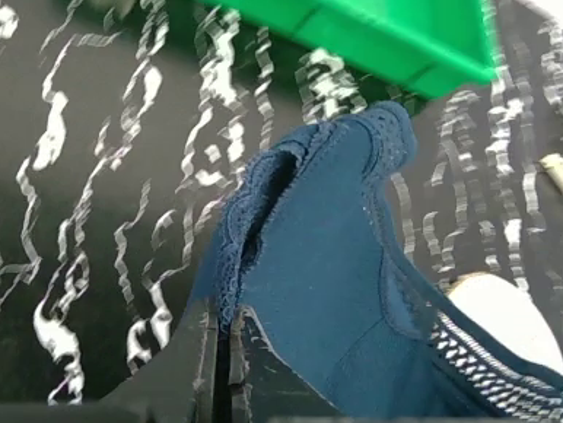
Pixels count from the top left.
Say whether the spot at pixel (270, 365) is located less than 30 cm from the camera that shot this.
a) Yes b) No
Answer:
a
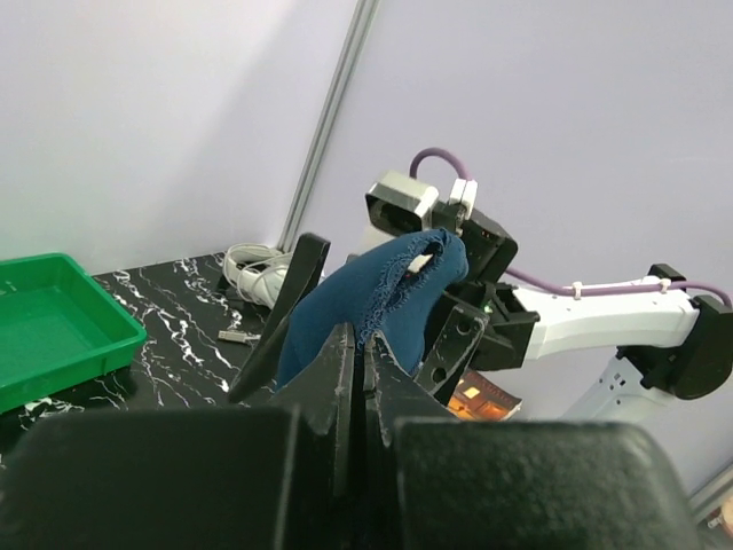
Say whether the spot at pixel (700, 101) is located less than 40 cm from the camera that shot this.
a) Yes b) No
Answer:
b
